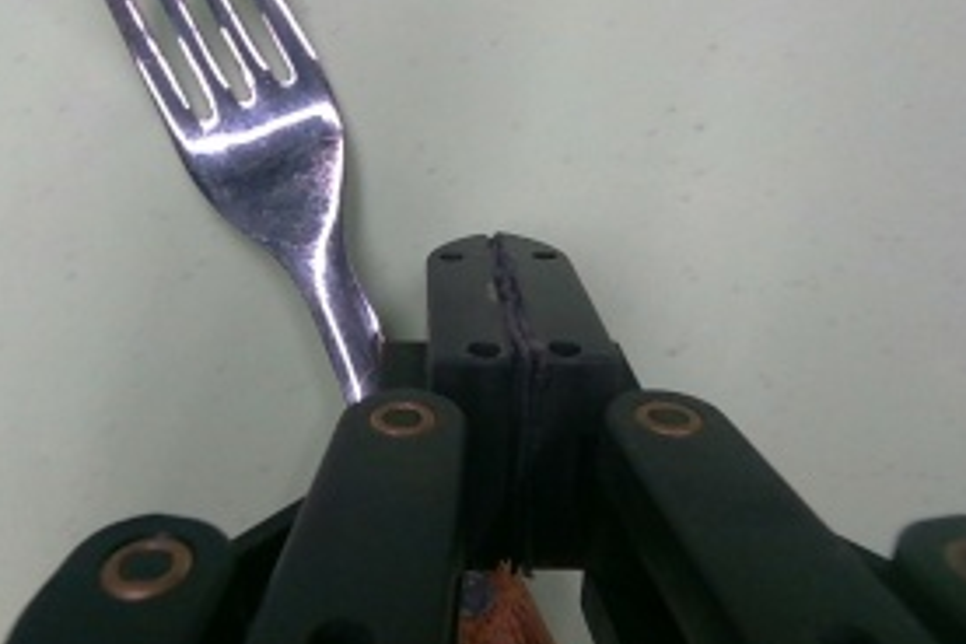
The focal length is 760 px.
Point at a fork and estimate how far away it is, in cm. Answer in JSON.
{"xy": [274, 138], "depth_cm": 11.2}
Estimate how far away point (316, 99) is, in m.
0.11
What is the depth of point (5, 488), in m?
0.11
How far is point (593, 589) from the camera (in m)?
0.08
